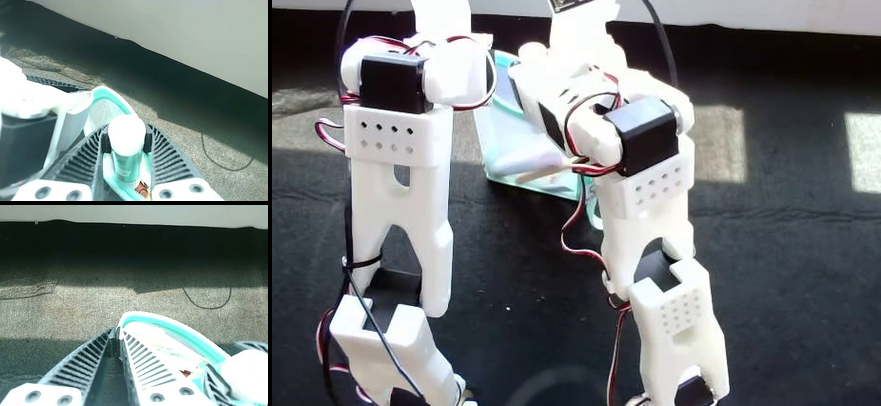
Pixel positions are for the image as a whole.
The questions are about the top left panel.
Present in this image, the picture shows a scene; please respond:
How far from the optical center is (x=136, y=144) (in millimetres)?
115

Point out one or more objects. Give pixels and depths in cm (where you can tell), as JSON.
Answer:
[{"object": "glue stick", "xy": [124, 160]}, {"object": "white wall", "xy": [201, 37], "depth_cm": 37.0}]

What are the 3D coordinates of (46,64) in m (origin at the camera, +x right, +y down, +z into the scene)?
(-0.208, -0.079, 0.464)

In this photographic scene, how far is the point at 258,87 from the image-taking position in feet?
1.250

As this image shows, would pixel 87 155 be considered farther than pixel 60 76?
No

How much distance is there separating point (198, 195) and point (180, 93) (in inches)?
13.83

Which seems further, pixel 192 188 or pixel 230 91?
pixel 230 91

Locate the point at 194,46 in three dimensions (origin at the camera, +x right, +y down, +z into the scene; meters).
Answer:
(0.129, -0.105, 0.394)

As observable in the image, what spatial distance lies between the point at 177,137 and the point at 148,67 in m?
0.183

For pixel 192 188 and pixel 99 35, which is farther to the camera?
pixel 99 35

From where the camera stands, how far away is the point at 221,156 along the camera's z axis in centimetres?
33.8

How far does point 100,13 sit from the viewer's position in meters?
0.472

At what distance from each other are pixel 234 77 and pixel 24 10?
2.053 ft

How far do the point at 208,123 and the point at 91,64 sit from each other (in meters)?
0.292

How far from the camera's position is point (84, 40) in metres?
0.511

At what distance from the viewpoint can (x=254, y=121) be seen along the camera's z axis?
374 mm

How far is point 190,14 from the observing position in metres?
0.346

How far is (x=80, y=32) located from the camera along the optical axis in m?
0.528
